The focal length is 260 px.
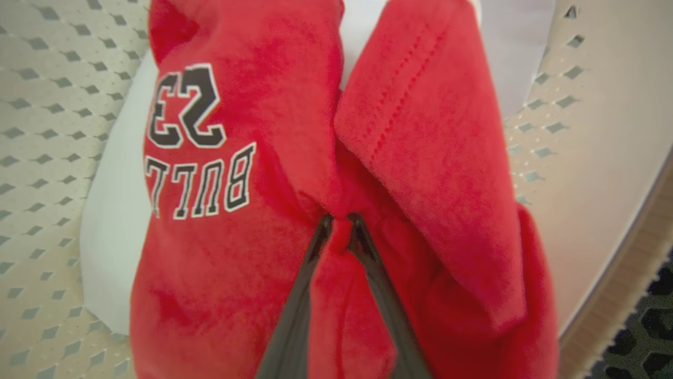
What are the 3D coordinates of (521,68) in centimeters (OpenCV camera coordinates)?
(9.8, -7.0, 13.1)

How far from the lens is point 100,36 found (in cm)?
12.0

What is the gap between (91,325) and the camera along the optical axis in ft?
0.446

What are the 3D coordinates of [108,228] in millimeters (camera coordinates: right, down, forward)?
(-134, 16, 146)

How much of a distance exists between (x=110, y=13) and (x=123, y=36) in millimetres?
14

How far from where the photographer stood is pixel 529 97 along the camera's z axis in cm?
12.7

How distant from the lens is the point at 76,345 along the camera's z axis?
0.124 meters

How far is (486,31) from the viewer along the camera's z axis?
0.138 meters

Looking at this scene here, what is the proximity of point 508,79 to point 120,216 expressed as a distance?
23.5 centimetres

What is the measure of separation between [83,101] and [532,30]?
234 millimetres

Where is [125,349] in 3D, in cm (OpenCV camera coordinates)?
(-12.0, 8.5, 14.0)

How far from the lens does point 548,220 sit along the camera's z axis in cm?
10.0

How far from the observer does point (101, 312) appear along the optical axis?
141 millimetres

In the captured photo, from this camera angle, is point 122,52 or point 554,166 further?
point 122,52

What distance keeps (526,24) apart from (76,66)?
224 mm

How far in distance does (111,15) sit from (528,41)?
210 mm

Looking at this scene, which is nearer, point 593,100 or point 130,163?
point 593,100

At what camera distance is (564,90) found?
110 millimetres

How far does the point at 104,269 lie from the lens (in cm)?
14.4

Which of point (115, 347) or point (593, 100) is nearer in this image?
point (593, 100)

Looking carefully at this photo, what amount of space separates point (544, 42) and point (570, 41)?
1.3 centimetres
